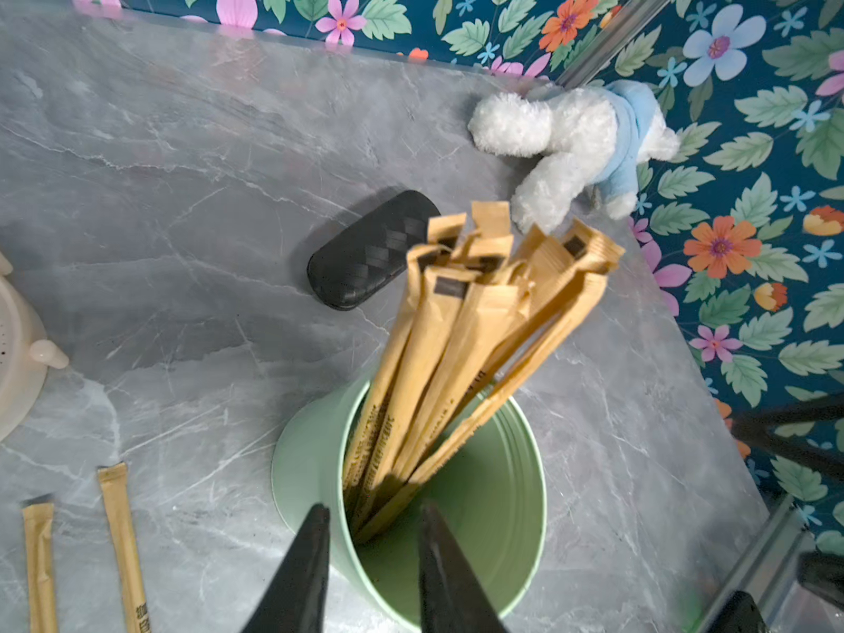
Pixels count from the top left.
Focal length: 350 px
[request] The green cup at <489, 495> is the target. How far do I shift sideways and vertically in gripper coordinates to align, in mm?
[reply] Shift 57 millimeters to the right and 73 millimeters down.
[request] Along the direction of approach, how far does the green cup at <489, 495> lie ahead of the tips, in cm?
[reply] Approximately 6.4 centimeters.
